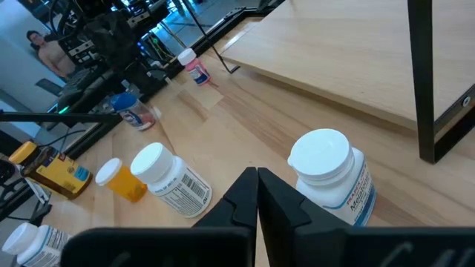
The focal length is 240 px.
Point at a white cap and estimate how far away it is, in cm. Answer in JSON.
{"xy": [152, 162], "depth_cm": 24.4}
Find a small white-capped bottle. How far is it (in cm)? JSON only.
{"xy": [177, 185], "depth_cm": 26.2}
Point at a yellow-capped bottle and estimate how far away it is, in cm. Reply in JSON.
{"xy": [50, 167], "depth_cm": 46.9}
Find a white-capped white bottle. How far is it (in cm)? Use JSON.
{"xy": [327, 162], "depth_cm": 15.1}
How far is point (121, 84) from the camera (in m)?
1.031
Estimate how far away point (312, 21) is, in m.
0.376
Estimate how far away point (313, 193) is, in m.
0.165
